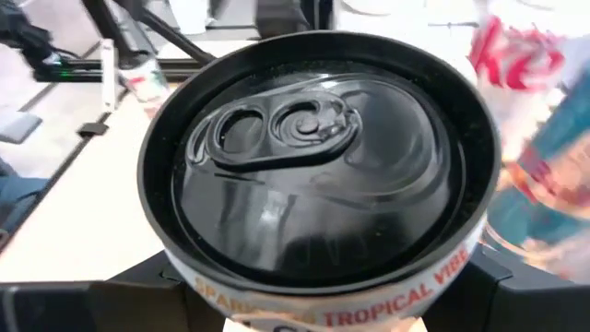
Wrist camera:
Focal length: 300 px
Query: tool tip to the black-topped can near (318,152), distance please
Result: approx 5 centimeters
